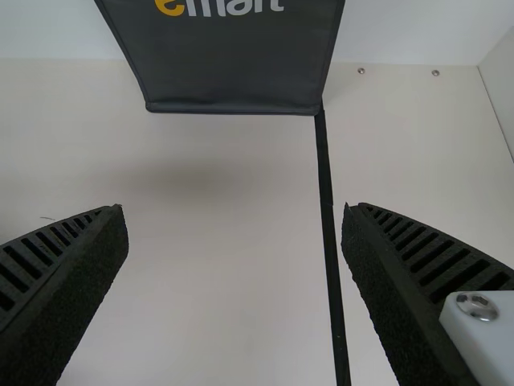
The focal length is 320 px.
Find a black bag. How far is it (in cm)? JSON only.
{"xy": [210, 56], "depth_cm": 43.3}
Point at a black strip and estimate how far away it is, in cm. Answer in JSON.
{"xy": [324, 170], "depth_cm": 49.4}
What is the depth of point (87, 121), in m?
0.53
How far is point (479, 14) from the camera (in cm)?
50.4
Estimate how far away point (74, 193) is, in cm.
47.1
